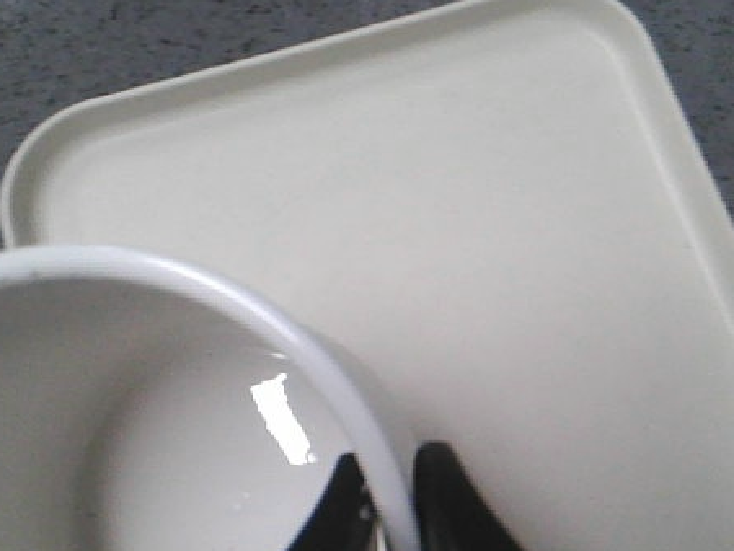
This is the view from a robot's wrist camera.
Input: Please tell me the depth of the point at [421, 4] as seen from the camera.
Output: 295 mm
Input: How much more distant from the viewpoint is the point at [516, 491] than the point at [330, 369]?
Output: 138 mm
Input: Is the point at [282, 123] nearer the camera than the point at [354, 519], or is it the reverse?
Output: The point at [354, 519]
